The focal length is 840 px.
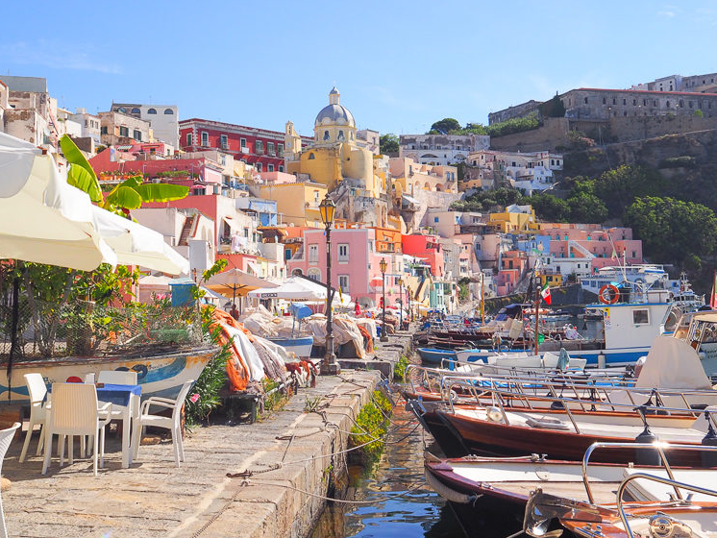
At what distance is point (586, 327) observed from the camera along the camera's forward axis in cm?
5018

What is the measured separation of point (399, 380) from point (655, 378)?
16.0 meters

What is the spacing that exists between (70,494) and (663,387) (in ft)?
27.1

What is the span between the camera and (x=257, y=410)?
11.3 meters

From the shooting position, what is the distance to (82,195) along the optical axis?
577 cm

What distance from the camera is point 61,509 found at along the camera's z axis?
6.21 meters

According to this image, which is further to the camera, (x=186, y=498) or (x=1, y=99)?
(x=1, y=99)

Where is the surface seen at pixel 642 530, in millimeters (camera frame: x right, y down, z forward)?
(1764, 1626, 5215)

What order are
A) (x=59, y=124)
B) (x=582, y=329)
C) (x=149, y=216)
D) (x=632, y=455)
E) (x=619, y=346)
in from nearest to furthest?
(x=632, y=455) < (x=619, y=346) < (x=149, y=216) < (x=59, y=124) < (x=582, y=329)

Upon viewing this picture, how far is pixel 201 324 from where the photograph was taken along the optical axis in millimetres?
10685

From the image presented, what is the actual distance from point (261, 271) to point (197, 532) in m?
37.1

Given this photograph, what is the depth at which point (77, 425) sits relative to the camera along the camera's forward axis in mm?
7301

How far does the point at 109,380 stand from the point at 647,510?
18.2 ft

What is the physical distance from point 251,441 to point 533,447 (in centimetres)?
325

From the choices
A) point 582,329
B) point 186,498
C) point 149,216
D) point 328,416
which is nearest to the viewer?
point 186,498

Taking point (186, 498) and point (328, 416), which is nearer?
point (186, 498)

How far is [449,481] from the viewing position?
7587 mm

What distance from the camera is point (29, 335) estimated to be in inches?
368

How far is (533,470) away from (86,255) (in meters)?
4.62

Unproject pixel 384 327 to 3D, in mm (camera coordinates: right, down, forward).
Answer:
(1317, 2883, 41705)

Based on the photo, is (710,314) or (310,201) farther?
(310,201)

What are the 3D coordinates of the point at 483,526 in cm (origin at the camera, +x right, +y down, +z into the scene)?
(109, 223, 729)

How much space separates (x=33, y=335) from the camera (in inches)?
367
